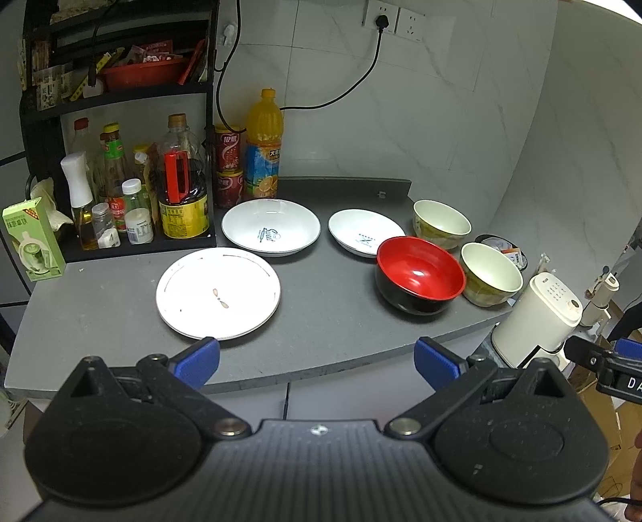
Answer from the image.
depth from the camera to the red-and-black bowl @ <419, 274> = 21in.
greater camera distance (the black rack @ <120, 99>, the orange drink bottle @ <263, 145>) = The orange drink bottle.
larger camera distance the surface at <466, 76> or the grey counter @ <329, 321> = The surface at <466, 76>.
